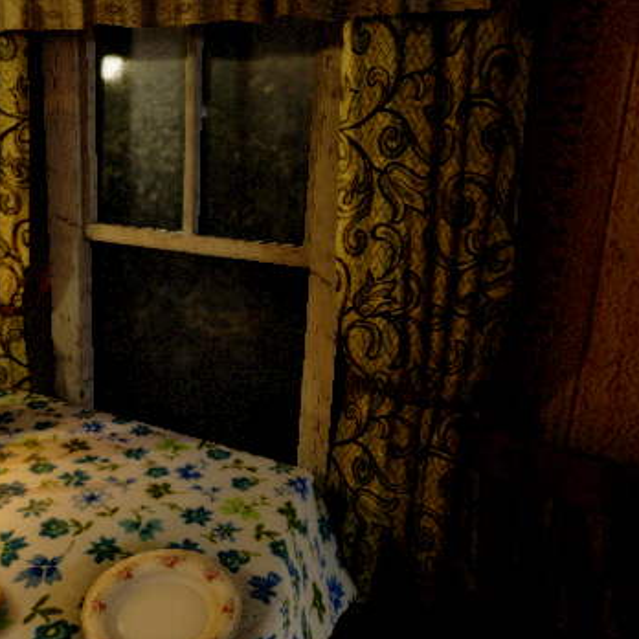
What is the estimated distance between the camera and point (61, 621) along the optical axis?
3.61ft

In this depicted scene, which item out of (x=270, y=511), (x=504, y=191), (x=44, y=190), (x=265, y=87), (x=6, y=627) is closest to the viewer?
(x=6, y=627)

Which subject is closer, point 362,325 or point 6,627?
point 6,627

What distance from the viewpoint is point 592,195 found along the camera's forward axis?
4.72 feet

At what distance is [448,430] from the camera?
1545 millimetres

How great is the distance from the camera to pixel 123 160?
1883mm

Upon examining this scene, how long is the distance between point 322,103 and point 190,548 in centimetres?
116

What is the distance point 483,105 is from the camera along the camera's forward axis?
1290 mm

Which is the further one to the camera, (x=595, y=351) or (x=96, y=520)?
(x=595, y=351)

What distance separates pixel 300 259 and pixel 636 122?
35.0 inches

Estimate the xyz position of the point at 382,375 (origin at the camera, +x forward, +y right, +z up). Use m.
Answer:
(1.55, 0.15, -0.14)

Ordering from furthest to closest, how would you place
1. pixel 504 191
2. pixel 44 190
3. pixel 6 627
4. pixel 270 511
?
pixel 44 190, pixel 270 511, pixel 504 191, pixel 6 627

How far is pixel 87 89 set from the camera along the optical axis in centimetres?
182

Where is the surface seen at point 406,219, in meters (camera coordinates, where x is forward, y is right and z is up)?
(1.43, 0.20, 0.25)

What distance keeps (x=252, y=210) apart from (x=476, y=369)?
31.4 inches

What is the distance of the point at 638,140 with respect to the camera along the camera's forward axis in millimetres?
1382

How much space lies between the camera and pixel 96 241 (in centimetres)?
200

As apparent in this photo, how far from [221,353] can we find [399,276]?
0.74 meters

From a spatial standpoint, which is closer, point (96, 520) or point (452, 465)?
point (96, 520)

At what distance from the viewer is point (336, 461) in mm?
1678

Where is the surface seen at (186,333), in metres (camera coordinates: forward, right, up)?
(1.97, -0.46, -0.04)

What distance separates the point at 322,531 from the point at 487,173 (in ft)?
3.38

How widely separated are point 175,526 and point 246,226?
0.88 m
